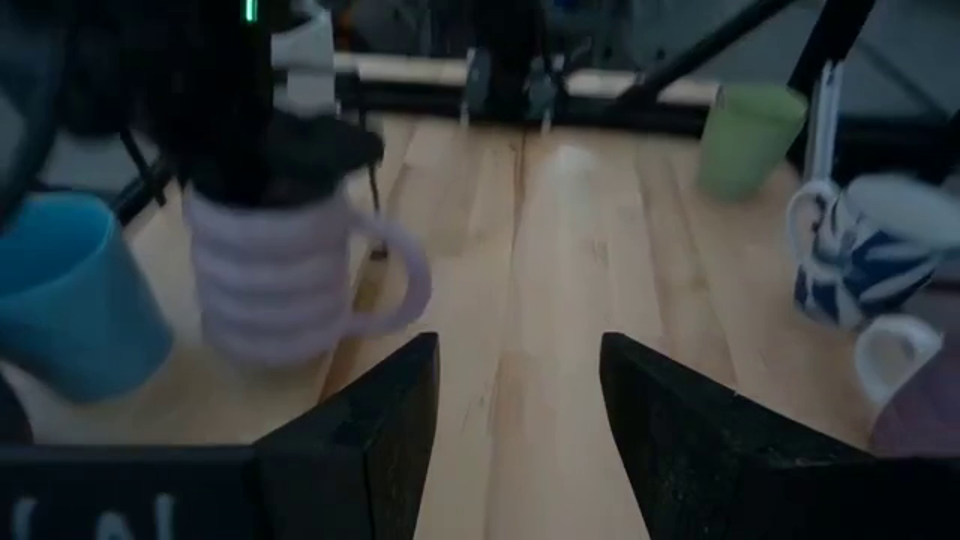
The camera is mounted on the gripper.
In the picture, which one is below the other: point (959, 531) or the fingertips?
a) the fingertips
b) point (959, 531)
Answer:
b
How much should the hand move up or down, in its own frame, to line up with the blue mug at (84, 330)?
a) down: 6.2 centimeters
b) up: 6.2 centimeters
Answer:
a
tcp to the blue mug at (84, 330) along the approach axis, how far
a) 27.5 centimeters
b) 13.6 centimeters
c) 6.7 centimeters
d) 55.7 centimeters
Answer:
b
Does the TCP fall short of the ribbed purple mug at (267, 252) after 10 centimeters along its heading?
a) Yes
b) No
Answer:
a
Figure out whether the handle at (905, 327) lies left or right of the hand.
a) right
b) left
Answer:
a
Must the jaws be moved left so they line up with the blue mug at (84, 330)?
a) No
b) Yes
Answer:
b
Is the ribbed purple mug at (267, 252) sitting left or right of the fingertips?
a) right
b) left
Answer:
b
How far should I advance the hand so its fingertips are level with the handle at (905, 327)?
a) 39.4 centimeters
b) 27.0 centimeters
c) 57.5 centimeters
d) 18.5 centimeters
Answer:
d
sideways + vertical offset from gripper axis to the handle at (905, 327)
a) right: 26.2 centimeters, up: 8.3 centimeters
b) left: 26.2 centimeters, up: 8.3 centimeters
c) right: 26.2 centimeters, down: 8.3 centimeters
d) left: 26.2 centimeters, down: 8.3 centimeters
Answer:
c
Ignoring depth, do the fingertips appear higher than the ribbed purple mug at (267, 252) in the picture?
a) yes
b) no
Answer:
b
